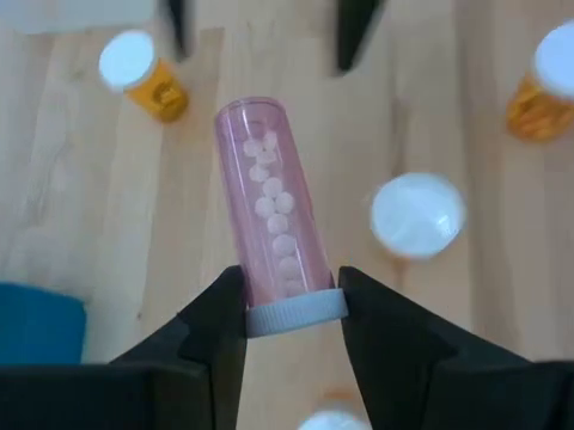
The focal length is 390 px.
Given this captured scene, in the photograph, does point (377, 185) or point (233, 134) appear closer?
point (233, 134)

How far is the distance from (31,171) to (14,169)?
0.84 inches

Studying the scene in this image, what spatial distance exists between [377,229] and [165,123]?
0.698 ft

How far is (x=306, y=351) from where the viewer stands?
26.3 cm

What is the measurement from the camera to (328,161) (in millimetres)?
293

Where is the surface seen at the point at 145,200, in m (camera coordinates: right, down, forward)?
(-0.118, -0.012, 0.315)

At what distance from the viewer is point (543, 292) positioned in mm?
247

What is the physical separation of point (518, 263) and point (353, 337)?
20.5 cm

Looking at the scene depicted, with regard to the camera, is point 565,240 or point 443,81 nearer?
point 565,240

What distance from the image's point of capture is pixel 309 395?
256 mm

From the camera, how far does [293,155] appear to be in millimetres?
113

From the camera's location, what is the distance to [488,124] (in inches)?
10.92

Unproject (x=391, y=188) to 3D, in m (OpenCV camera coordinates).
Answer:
(0.056, -0.014, 0.213)

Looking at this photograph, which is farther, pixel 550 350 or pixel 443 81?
pixel 443 81

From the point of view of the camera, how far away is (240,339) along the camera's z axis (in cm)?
8.8

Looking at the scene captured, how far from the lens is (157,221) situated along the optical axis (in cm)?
30.8

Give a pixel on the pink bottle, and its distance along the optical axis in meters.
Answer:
[269, 244], 0.098 meters
